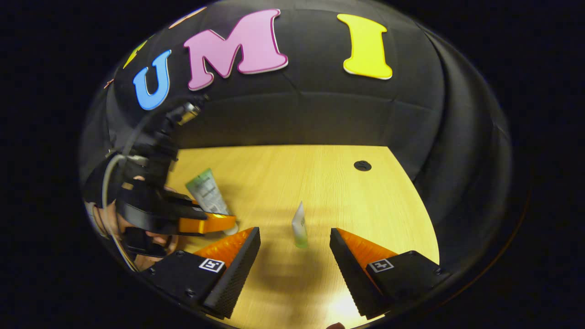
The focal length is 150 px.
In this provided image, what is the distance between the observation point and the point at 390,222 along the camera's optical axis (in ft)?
0.781

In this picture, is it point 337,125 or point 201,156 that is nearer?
point 337,125

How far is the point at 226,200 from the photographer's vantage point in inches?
13.91

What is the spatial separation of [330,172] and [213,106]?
0.476 meters

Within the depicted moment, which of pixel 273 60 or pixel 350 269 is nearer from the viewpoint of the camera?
pixel 350 269

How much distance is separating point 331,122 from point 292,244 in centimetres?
41.1

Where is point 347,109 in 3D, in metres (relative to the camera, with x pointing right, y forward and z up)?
(0.169, 0.400, 0.208)

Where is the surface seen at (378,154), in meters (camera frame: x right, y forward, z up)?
(0.296, 0.442, 0.056)

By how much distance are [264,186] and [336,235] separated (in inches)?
11.31

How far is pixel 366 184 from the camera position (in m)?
0.341

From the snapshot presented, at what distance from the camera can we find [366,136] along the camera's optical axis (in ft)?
1.519

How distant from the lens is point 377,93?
0.336 metres

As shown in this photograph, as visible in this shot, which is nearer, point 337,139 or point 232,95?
point 232,95

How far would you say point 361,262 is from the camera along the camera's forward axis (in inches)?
2.89

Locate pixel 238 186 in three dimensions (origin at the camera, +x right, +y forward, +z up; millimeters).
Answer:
(-156, 391, -58)

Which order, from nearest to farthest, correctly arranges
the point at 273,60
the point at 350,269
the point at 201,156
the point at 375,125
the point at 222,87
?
the point at 350,269 → the point at 273,60 → the point at 222,87 → the point at 375,125 → the point at 201,156

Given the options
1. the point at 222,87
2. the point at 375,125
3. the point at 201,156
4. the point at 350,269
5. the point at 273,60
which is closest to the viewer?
the point at 350,269

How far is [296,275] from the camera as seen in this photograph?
18.6cm

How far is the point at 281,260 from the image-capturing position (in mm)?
215

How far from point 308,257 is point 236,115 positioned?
51.2cm

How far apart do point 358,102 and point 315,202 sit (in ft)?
1.171

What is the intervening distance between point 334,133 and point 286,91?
0.227m

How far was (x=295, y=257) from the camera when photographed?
0.220 meters
